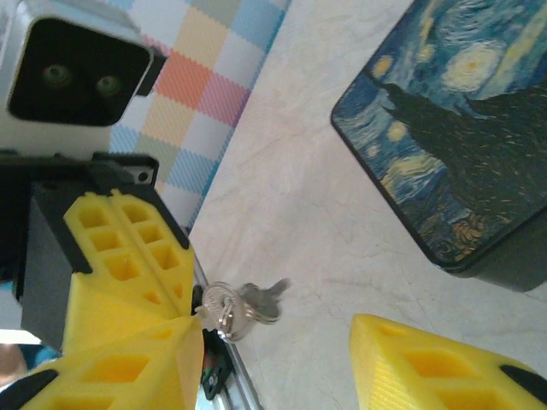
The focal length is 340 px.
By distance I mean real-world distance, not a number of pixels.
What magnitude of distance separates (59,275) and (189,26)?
0.66 meters

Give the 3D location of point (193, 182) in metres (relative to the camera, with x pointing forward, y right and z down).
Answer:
(0.773, -0.175, -0.055)

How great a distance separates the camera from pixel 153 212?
0.473ft

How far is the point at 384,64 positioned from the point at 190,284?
0.22 metres

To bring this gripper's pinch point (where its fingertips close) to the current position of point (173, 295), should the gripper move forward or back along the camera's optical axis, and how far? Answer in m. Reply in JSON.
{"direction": "forward", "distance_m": 0.028}

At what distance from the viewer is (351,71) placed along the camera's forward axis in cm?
42.5

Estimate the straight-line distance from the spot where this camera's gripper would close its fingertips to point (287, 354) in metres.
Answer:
0.31

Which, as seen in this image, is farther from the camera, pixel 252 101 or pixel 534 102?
pixel 252 101

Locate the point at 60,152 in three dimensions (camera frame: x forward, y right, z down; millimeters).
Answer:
(152, -95, -25)

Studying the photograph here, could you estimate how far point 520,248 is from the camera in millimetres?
160

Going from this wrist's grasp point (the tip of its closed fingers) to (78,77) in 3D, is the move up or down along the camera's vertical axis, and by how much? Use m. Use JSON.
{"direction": "up", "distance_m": 0.081}

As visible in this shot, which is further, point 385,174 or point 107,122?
point 385,174

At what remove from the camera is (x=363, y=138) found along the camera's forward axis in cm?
24.8

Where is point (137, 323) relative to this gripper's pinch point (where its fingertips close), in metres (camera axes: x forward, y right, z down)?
(0.019, -0.046, 0.004)

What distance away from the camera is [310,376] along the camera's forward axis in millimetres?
340

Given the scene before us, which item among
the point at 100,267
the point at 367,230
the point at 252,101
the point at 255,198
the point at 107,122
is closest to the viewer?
the point at 100,267

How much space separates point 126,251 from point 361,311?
0.814ft

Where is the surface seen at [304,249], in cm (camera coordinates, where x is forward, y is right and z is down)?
(40.4, 4.2, 5.2)

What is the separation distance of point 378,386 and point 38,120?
13.9cm

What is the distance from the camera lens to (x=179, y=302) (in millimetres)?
121

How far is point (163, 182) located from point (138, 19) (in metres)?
0.32

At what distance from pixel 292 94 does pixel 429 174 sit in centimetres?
38.2

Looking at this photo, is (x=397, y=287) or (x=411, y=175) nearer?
(x=411, y=175)

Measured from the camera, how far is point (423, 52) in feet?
0.73

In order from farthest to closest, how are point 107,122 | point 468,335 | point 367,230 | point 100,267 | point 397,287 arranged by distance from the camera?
point 367,230 → point 397,287 → point 468,335 → point 107,122 → point 100,267

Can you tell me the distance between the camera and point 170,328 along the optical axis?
82mm

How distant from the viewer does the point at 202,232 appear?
68.6 cm
